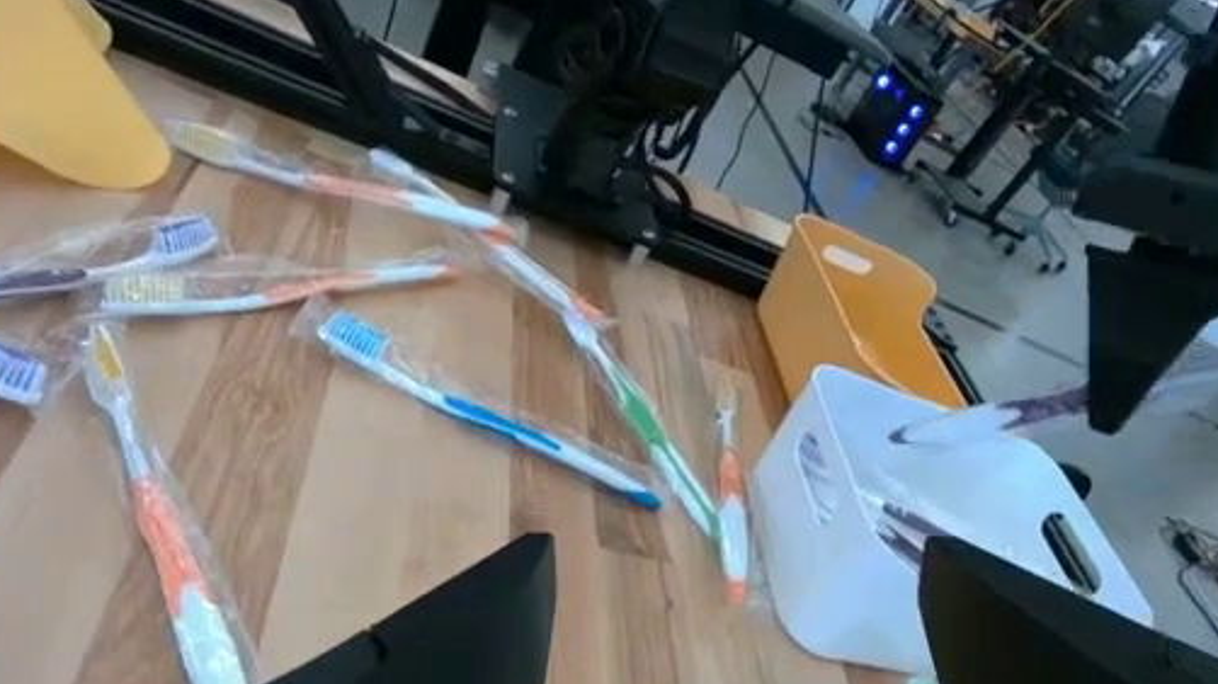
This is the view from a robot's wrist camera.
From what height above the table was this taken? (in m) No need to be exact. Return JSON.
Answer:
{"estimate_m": 0.27}
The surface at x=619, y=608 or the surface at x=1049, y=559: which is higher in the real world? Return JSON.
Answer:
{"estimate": "surface at x=1049, y=559"}
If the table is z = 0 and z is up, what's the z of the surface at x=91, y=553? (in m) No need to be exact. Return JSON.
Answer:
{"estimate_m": 0.00}
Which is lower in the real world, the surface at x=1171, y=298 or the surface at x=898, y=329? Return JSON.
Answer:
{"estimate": "surface at x=898, y=329"}
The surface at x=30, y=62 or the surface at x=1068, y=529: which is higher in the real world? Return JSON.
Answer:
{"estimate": "surface at x=1068, y=529"}
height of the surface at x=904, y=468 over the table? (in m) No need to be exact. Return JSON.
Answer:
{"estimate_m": 0.03}
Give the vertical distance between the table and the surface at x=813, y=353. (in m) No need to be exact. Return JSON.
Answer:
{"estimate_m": 0.03}
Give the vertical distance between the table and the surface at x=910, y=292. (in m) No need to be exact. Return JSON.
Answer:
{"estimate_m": 0.06}
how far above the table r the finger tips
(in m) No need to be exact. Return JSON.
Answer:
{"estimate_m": 0.19}
